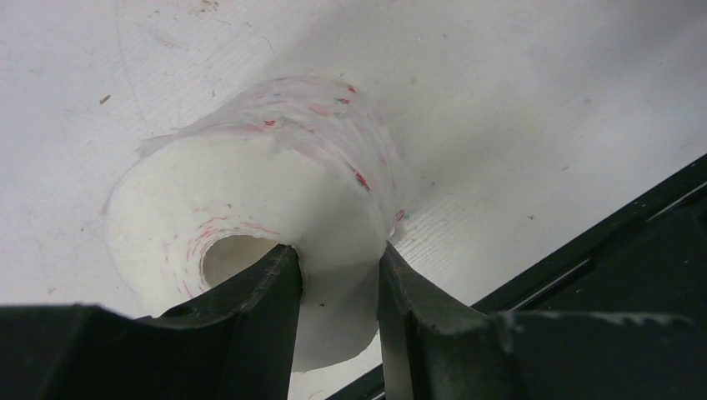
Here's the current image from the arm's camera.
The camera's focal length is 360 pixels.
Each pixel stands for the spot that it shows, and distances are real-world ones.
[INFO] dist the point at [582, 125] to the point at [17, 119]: 50.3 cm.
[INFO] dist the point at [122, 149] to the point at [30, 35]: 12.6 cm.
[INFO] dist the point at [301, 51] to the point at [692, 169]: 34.5 cm.
